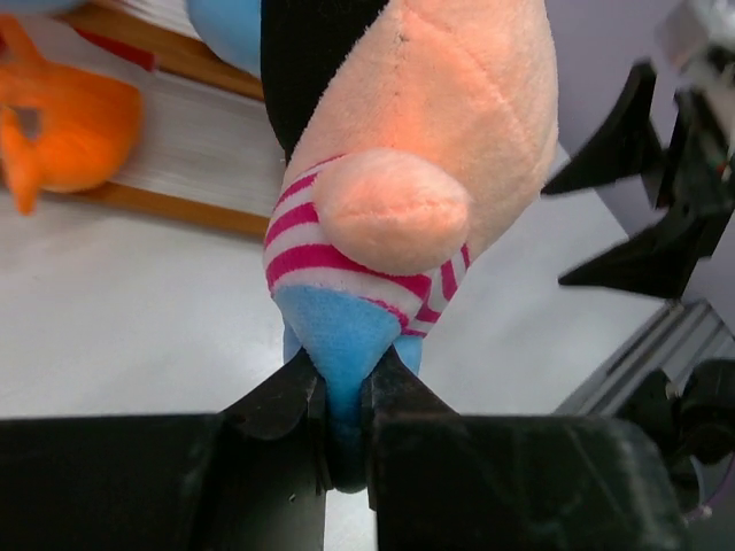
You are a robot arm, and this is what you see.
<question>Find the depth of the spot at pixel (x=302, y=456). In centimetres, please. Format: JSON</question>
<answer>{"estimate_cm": 6.1}</answer>
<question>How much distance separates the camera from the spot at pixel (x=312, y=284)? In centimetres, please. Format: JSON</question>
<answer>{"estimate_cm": 10.4}</answer>
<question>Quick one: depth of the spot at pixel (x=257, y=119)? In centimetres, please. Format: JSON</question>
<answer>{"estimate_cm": 49.0}</answer>
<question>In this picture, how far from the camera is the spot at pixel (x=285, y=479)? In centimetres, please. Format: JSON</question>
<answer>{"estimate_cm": 5.1}</answer>
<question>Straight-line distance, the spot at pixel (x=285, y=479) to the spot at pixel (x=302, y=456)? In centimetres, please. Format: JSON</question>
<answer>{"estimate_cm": 1.0}</answer>
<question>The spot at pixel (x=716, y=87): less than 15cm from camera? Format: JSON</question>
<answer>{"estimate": false}</answer>
